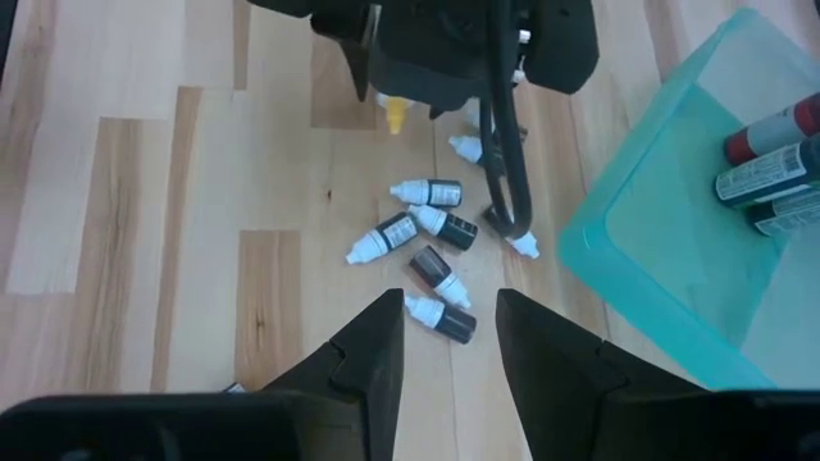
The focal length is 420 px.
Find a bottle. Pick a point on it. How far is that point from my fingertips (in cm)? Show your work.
Where the fingertips would meet: pixel (451, 303), depth ~ 10.9 cm
Bottle: pixel (393, 232), depth ~ 26.6 cm
Ahead = object depth - fingertip depth = 26.6 - 10.9 = 15.7 cm
Right of the fingertips ~ -2.1 cm
Down from the fingertips ~ -1.9 cm
Distance = sqrt(ahead**2 + right**2 + down**2) = sqrt(15.7**2 + (-2.1)**2 + (-1.9)**2) = 16.0 cm
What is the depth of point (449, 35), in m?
0.16
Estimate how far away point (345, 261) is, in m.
0.27
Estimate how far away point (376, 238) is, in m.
0.26
